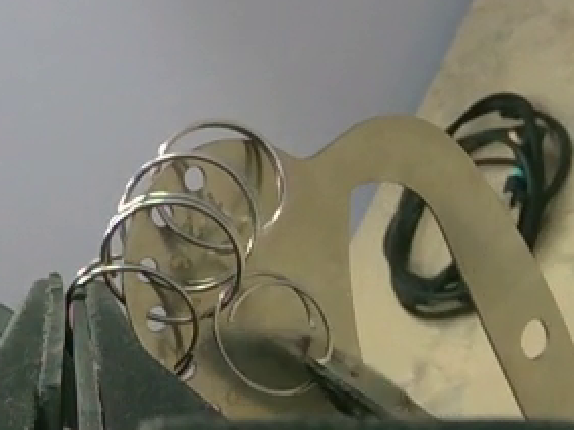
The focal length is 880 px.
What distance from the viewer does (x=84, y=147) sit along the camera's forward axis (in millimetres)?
763

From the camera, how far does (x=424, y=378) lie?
0.65 metres

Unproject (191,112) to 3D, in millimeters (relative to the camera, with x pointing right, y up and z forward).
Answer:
(-88, 93, 803)

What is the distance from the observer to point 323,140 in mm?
855

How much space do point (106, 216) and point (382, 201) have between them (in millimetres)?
248

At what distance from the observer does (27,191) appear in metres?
0.74

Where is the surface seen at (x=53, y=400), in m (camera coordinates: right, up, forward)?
(-0.025, -0.020, 0.093)

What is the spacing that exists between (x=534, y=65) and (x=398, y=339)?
23.9 centimetres

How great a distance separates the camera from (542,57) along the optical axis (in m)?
0.74

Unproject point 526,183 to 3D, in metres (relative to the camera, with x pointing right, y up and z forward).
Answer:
(0.150, 0.022, 0.622)

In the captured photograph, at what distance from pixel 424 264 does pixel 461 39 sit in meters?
0.26

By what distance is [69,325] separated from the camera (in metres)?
0.12

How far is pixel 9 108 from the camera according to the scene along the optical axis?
734mm

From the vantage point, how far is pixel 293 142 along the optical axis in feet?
2.77

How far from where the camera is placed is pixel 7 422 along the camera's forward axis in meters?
0.08

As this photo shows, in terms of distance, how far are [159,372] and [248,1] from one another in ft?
2.48
